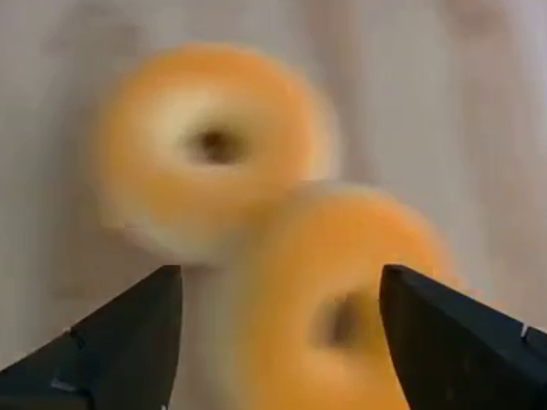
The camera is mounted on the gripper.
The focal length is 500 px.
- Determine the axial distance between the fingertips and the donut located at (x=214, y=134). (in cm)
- 7.7 cm or so.
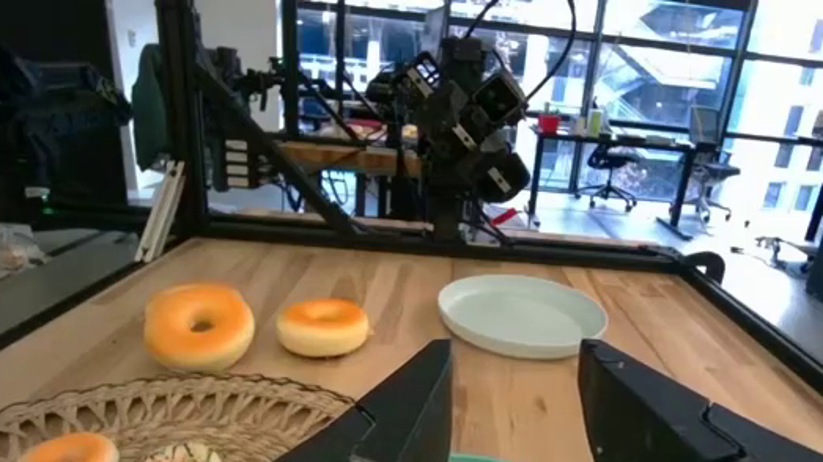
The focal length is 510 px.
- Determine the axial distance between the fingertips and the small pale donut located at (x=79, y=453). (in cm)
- 13.5 cm or so.
